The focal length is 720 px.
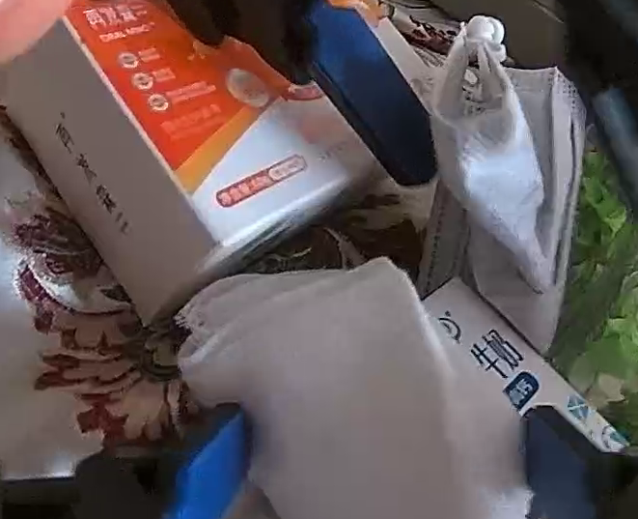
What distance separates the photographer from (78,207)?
0.18 metres

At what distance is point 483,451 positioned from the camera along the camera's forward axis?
0.411 feet

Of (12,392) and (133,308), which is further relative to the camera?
(133,308)

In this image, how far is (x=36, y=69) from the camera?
17.2 cm

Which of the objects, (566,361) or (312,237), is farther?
(312,237)

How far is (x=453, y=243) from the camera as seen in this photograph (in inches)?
8.32

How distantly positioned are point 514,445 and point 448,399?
0.052 feet

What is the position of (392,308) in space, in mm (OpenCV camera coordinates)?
(14, 9, 136)

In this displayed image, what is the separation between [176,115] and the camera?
165mm

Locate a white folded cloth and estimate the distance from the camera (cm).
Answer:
[371,405], 13.1 cm

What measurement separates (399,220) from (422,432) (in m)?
0.12

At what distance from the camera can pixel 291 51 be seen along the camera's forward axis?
0.15 m

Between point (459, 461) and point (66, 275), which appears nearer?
point (459, 461)

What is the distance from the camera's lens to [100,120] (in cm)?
16.3

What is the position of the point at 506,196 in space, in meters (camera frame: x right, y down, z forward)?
(0.045, -0.015, 0.167)

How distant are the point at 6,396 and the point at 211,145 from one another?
7.5cm

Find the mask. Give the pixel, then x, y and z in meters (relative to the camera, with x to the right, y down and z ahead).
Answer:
[500, 155], at (0.042, -0.025, 0.163)

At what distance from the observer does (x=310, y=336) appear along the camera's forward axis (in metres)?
0.14

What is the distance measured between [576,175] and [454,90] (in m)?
0.06
